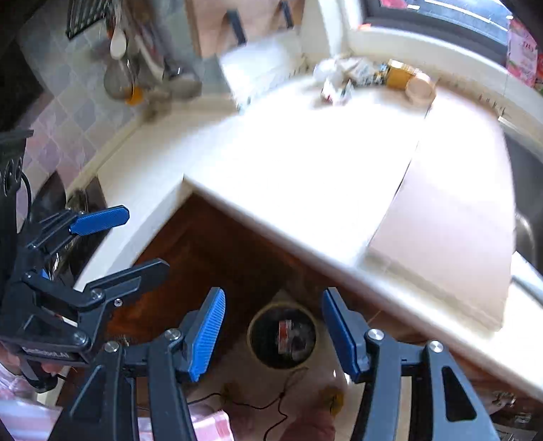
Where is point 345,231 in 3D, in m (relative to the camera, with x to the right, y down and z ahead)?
(0.072, 0.010, 0.204)

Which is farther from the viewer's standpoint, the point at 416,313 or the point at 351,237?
the point at 351,237

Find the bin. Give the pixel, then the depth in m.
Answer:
(283,335), 0.776 m

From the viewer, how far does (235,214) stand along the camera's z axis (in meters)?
0.28

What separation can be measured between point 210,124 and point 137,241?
0.923 feet

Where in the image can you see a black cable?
(269,407)

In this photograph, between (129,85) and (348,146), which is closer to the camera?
(348,146)

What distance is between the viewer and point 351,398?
59.7cm

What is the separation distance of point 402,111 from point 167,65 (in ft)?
1.67

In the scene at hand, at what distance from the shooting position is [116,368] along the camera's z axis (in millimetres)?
49

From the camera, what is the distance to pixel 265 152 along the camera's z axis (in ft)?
1.01

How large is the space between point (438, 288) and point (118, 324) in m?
0.56

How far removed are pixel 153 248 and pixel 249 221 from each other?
21.0 centimetres

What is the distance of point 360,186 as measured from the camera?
22.8 centimetres

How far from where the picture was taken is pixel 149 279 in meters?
0.11

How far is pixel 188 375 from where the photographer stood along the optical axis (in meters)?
0.06

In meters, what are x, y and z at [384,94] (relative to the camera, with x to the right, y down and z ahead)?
(0.220, -0.253, 0.336)

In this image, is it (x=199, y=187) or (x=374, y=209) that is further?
(x=199, y=187)

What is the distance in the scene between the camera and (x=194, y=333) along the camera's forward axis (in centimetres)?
7.5
